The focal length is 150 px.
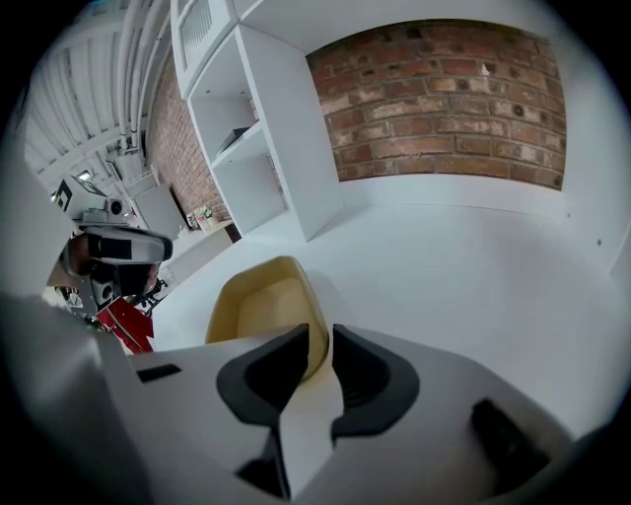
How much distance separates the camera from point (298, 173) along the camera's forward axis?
28.9 centimetres

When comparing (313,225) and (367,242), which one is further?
(313,225)

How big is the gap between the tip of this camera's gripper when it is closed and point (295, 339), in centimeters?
2.3

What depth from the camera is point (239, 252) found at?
399 millimetres

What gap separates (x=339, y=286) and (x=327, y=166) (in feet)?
1.101

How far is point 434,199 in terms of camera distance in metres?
0.325

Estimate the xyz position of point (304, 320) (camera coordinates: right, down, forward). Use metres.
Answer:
(-0.014, 0.078, 0.159)

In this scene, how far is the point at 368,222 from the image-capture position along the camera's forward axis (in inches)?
13.27

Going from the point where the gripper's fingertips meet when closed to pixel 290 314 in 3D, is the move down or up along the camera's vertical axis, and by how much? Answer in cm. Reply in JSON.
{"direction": "down", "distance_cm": 2.3}

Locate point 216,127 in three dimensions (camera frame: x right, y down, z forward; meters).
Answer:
(-0.312, -0.388, 0.333)

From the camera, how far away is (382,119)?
13.28 inches

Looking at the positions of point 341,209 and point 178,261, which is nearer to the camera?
point 341,209

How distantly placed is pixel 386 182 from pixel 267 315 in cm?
42.7

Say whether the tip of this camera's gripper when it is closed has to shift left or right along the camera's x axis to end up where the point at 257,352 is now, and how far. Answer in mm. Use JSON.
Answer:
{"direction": "left", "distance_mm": 22}

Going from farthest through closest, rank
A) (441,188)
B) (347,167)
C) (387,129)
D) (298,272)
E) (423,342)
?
(347,167) > (387,129) > (441,188) > (298,272) > (423,342)

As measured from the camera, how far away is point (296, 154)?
0.277m

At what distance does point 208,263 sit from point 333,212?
0.413 m

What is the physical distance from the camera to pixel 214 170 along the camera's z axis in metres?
0.365

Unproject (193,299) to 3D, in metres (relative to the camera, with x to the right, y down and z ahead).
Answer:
(-0.269, 0.106, 0.265)

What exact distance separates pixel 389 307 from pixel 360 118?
0.524 meters

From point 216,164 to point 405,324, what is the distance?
21.03 inches

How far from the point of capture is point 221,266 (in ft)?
1.167

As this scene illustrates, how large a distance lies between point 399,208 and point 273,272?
13.78 inches

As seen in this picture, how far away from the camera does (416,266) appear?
0.189m

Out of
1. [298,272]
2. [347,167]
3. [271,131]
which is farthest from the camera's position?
[347,167]

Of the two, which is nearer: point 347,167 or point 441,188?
point 441,188

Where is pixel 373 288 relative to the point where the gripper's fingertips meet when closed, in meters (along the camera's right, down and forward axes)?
(0.081, -0.005, 0.077)
